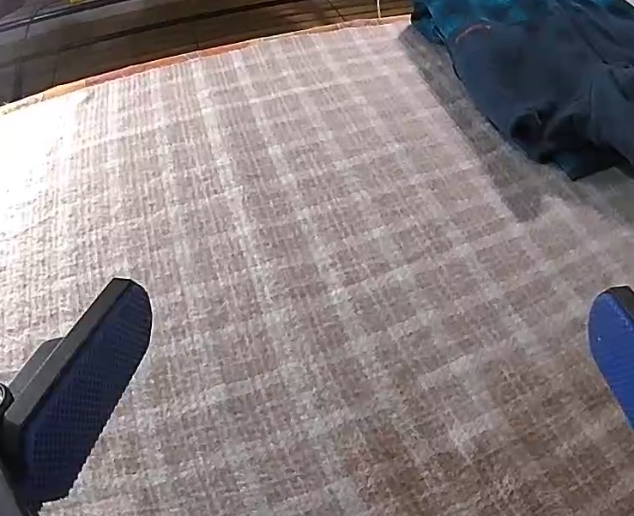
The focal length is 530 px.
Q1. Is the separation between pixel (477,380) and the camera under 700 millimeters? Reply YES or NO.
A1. YES

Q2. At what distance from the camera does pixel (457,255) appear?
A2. The camera is separated from pixel (457,255) by 366 millimeters.

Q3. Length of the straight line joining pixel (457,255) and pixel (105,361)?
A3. The distance separating pixel (457,255) and pixel (105,361) is roughly 304 millimeters.

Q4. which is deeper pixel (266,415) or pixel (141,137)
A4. Seen from the camera, of pixel (266,415) and pixel (141,137) the further one is pixel (141,137).

